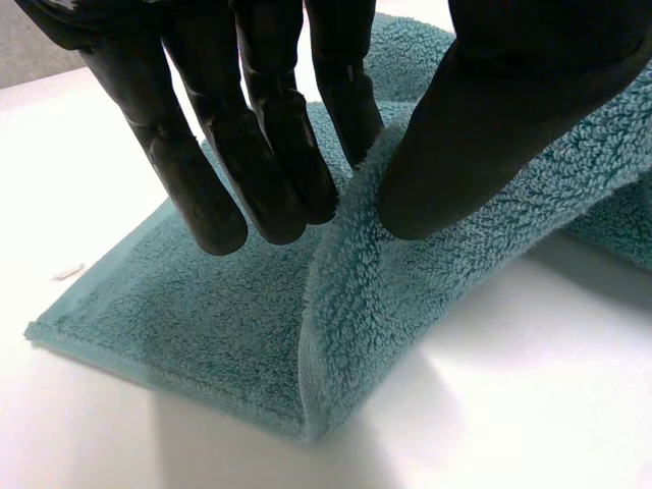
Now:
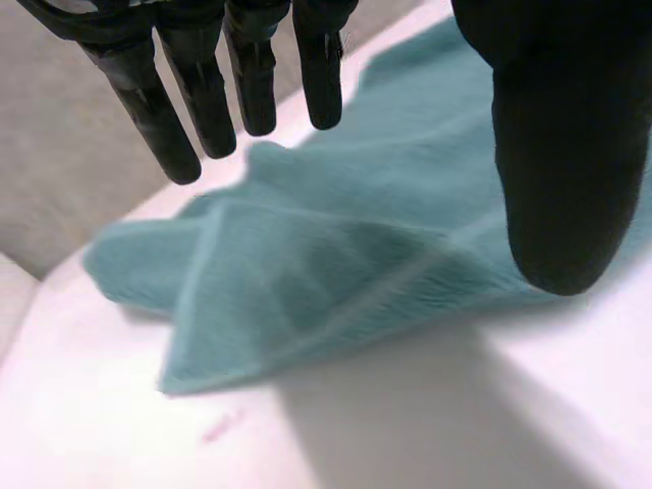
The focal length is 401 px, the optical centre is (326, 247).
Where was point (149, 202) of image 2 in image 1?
[72, 74]
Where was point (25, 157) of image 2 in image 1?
out of view
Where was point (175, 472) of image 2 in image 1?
[15, 299]
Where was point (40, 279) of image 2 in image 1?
out of view
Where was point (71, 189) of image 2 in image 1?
out of view
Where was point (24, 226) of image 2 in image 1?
out of view
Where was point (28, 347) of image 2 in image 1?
out of view
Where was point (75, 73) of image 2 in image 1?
out of view
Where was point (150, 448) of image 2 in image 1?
out of view
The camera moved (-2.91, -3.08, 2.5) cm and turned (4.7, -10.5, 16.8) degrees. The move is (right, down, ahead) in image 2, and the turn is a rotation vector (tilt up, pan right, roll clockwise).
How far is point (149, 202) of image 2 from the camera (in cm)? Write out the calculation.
In image 1: (72, 74)
Lens distortion: small
Without the rotation = (72, 74) rotated by (-4.7, 10.5, -16.8) degrees = (140, 186)
Shift in y = 186 - 202 = -16 px
Pixels from centre = 186 - 247 = -61 px
Depth = (focal length * move down - pixels from centre * move ahead) / shift = (401 * (-3.08) - (-61) * 2.5) / (-16) = (-1235.08 - (-152.5)) / (-16) = -1082.58 / (-16) = 67.7 cm
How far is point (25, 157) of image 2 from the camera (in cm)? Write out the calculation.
In image 1: out of view, so can't triangulate
Depth by eye ~ 60.6 cm
